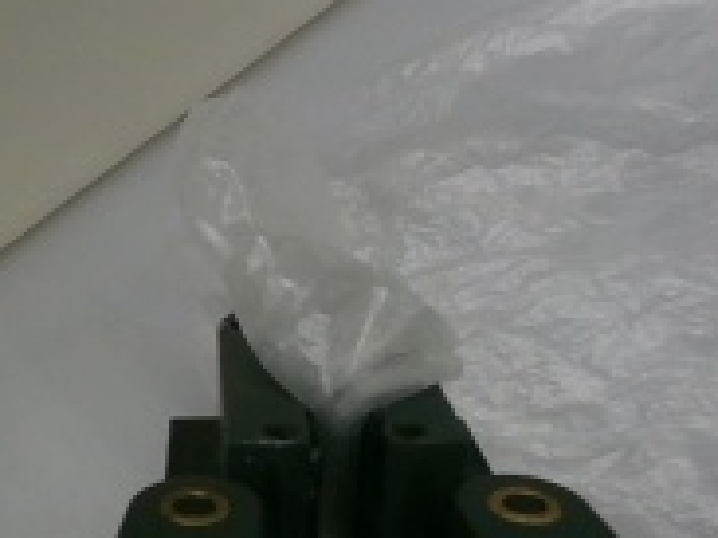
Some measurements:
Pixel (x=429, y=481) sits 7.9 cm from the camera.
Pixel (x=249, y=335) lies at roughly 10.1 cm from the camera.
The scene depth at pixel (x=64, y=484) is 13.6 cm.
From the lens, pixel (x=500, y=536) is about 6.9 cm away.
Between pixel (x=437, y=492) and pixel (x=500, y=536), the distance is 1.1 cm.
The camera is separated from pixel (x=437, y=492) by 7.9 cm.
Pixel (x=315, y=488) appears at a camera distance of 8.4 cm.
